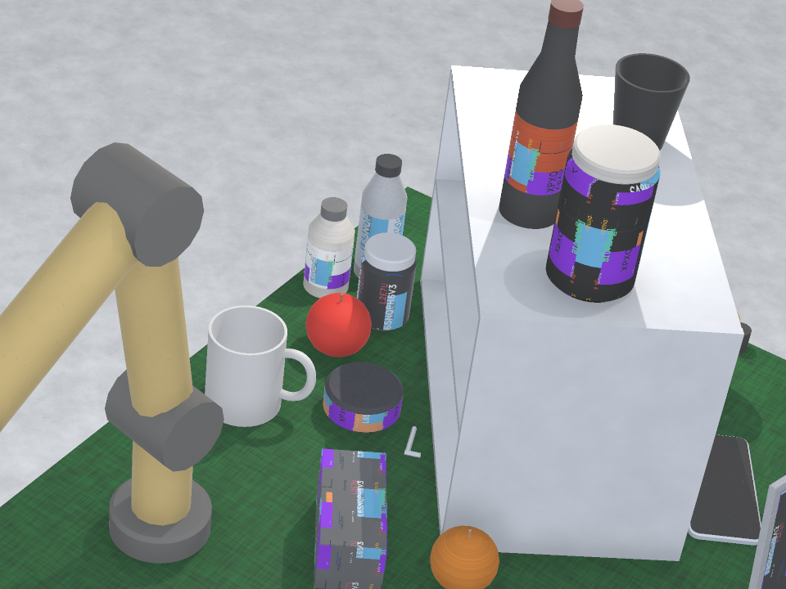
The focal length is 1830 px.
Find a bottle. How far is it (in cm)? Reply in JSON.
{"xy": [329, 249], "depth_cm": 210.0}
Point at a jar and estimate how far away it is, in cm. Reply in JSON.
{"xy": [387, 280], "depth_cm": 205.6}
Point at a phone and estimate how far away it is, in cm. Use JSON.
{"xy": [727, 496], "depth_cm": 193.6}
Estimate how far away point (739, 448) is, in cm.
199.8
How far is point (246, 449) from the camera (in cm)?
192.7
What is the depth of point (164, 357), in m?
1.64
